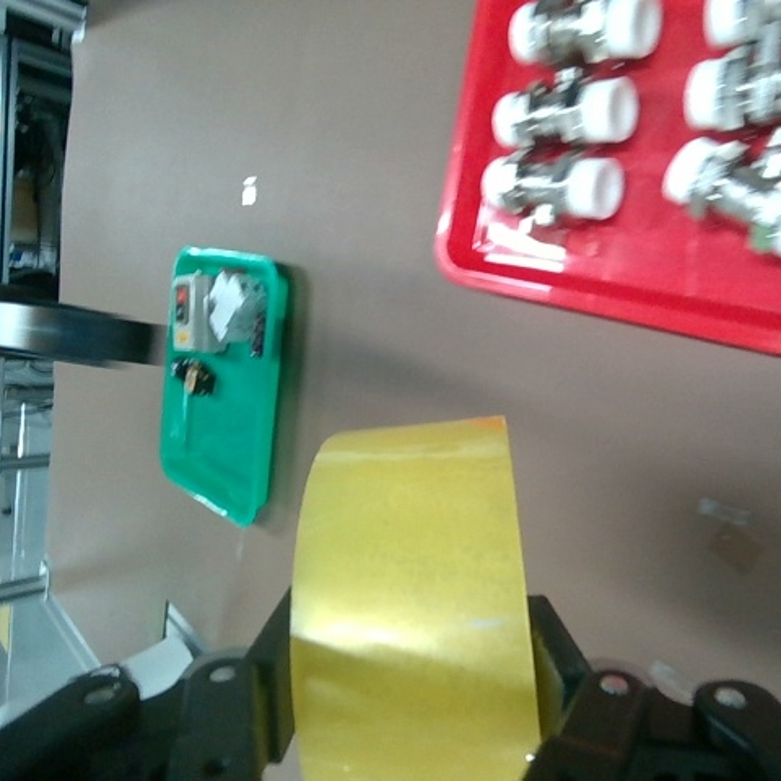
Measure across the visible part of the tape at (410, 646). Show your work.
True size ≈ 5.1 cm
Edge pixels: (292, 618), (524, 597)
Apparent size = √((524 − 292)² + (618 − 597)²) = 233 px
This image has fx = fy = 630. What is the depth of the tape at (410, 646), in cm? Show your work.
Distance = focal length × true size / apparent size = 630 × 5.1 / 233 = 13.8 cm
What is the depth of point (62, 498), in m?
1.31
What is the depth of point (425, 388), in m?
0.61
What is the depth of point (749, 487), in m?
0.41
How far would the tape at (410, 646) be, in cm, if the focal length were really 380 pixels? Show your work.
Distance = focal length × true size / apparent size = 380 × 5.1 / 233 = 8.3 cm
